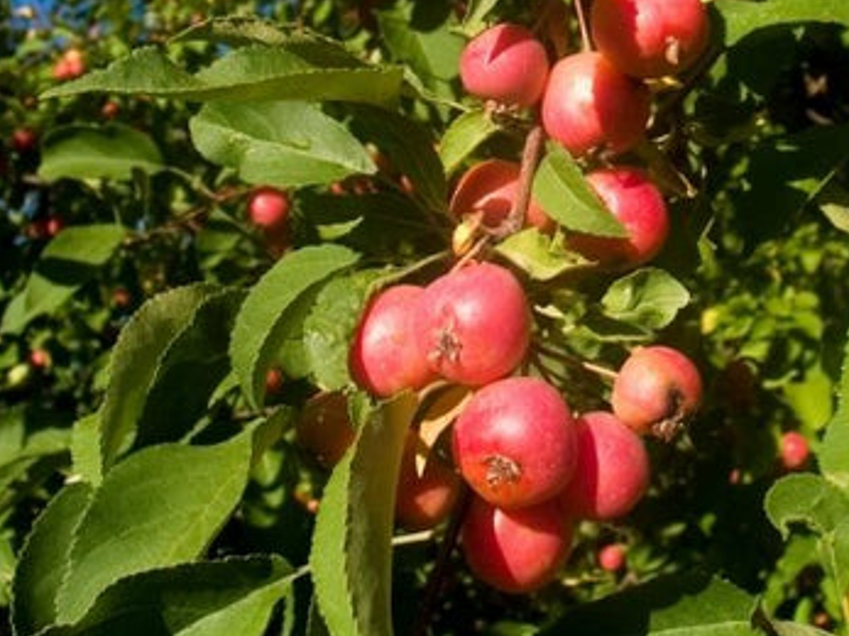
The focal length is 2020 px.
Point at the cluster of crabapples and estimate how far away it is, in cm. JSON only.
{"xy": [483, 299], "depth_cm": 47.5}
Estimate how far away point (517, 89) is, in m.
0.524
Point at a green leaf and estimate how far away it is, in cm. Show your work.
Pixel: (238, 79)
Edges: (47, 94), (400, 81)
Apparent size = sqrt((400 - 47)**2 + (94 - 81)**2) = 353 px
Real size ~ 8.4 cm
Distance = focal length * real size / apparent size = 2020 * 8.4 / 353 = 48.1 cm
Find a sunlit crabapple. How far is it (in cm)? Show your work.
Pixel: (517, 441)
Edges: (507, 507), (524, 377)
Apparent size = sqrt((524 - 507)**2 + (507 - 377)**2) = 131 px
Real size ~ 3.1 cm
Distance = focal length * real size / apparent size = 2020 * 3.1 / 131 = 47.8 cm
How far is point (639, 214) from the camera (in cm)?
51.8
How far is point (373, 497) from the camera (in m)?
0.452
